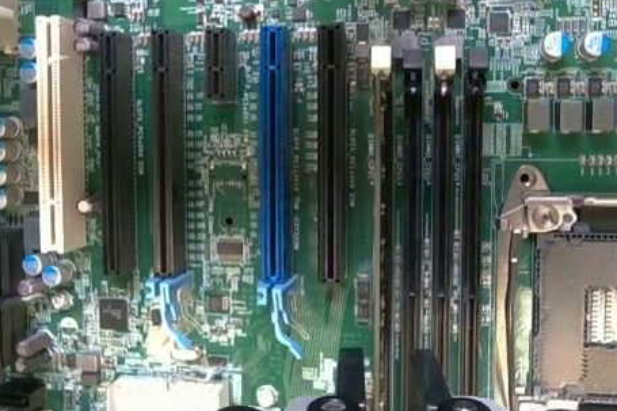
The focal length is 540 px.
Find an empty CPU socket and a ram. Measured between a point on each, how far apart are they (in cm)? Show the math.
Empty CPU socket: pixel (610, 307), depth ~ 18.3 cm
Ram: pixel (383, 225), depth ~ 18.7 cm
Difference across the image ~ 8.3 cm
Depth difference = 18.7 - 18.3 = 0.4 cm
Straight-line distance = sqrt(difference across the image**2 + depth difference**2) = sqrt(8.3**2 + 0.4**2) = 8.3 cm
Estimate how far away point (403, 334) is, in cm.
19.2
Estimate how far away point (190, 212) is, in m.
0.203
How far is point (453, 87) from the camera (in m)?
0.182
